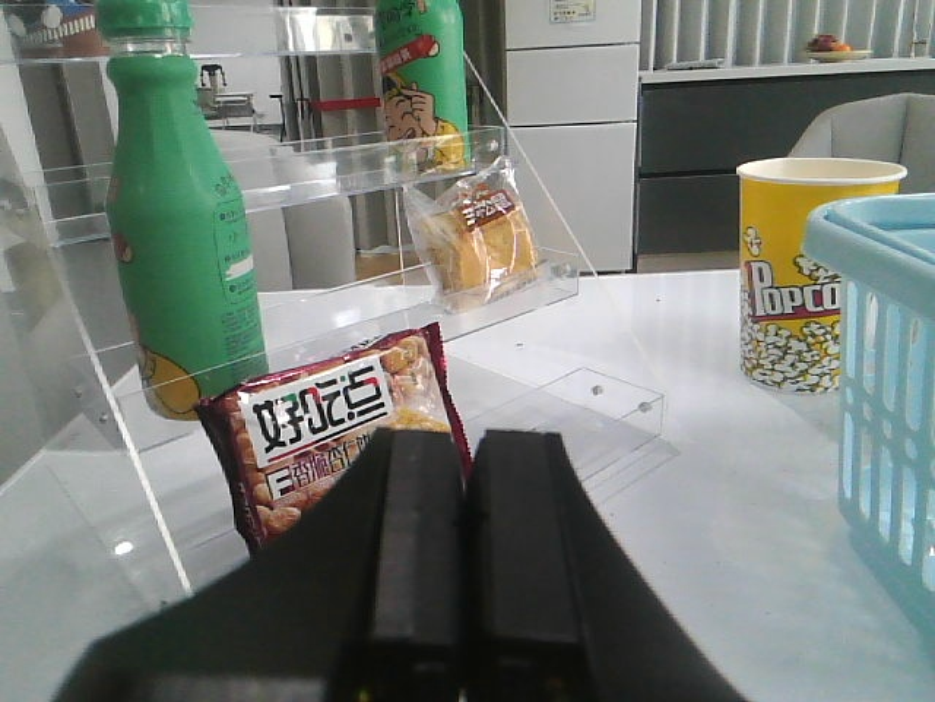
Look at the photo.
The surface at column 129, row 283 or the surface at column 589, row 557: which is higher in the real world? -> the surface at column 589, row 557
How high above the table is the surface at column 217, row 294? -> around 16.7 cm
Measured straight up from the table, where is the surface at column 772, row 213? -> around 14.9 cm
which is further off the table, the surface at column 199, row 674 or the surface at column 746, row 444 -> the surface at column 199, row 674
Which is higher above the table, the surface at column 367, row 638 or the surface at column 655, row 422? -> the surface at column 367, row 638
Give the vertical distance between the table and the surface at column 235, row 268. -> around 17.8 cm
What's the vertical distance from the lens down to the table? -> around 27.0 cm
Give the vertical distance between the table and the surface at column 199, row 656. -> around 22.4 cm
